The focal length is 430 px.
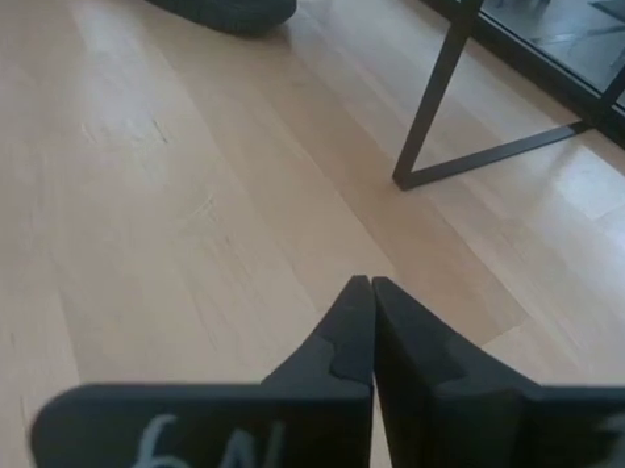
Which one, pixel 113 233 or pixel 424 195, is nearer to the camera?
pixel 113 233

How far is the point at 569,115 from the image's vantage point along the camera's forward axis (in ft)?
1.125

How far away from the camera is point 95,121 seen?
251 mm

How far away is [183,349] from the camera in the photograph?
0.567ft

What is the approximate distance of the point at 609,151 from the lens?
317 millimetres

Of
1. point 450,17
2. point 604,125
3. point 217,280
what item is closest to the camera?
point 217,280

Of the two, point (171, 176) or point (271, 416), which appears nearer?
point (271, 416)

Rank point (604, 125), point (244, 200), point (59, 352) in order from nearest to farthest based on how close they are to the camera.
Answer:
point (59, 352), point (244, 200), point (604, 125)

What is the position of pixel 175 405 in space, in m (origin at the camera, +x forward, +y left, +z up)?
(0.036, 0.011, -0.014)

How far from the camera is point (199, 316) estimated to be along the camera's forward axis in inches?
7.21

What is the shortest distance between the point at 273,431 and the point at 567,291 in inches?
9.16

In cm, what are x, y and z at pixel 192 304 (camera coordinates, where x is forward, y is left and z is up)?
(18.6, 5.1, -3.0)

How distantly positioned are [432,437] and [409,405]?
0.038ft

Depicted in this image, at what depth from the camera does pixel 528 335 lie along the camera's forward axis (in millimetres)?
200

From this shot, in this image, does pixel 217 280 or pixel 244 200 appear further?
pixel 244 200

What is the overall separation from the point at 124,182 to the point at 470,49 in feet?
1.095

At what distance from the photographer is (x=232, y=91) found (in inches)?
11.48

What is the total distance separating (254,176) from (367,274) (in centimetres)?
8.5

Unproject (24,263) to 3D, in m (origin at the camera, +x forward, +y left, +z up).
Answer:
(0.187, 0.123, -0.013)

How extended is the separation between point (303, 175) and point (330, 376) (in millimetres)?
198

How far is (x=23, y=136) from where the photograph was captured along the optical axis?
23.6 cm

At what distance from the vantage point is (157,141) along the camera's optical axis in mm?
249

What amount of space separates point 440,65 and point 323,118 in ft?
0.340
